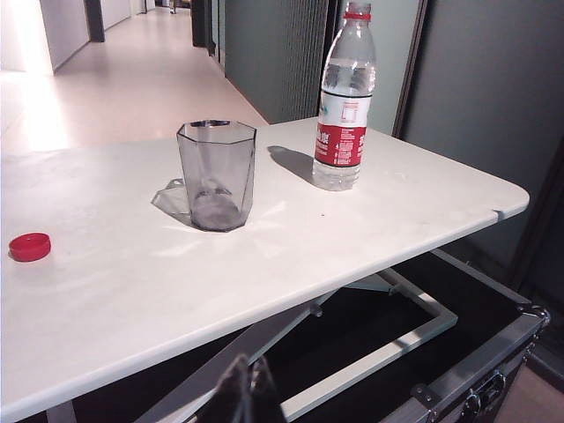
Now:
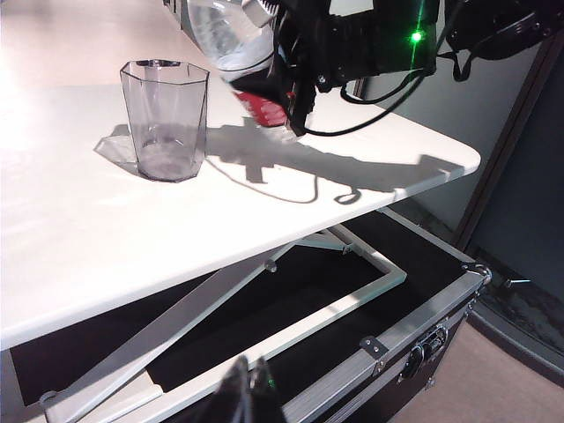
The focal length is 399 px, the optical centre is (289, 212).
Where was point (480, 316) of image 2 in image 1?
[541, 360]
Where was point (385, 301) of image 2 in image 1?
[436, 346]
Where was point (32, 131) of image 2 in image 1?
[96, 186]
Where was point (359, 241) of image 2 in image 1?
[406, 281]
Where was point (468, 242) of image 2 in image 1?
[522, 281]
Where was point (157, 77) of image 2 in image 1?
[209, 137]
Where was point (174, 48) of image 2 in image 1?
[218, 96]
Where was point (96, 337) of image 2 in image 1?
[149, 380]
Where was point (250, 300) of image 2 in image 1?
[296, 343]
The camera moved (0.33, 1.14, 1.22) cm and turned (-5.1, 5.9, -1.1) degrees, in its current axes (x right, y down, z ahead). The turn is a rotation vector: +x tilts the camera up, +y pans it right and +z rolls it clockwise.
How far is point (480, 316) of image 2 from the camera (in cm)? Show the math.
Match in image 1: (541, 360)
Lens distortion: small
Without the rotation = (541, 360) rotated by (5.1, -5.9, 1.1) degrees = (479, 318)
Disparity in y = 318 - 316 = 2 px, too small to triangulate
Depth by eye: about 134.8 cm
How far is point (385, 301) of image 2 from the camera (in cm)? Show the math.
Match in image 1: (436, 346)
Lens distortion: small
Without the rotation = (436, 346) rotated by (5.1, -5.9, 1.1) degrees = (386, 306)
Disparity in y = 306 - 301 = 5 px, too small to triangulate
Depth by eye: about 69.8 cm
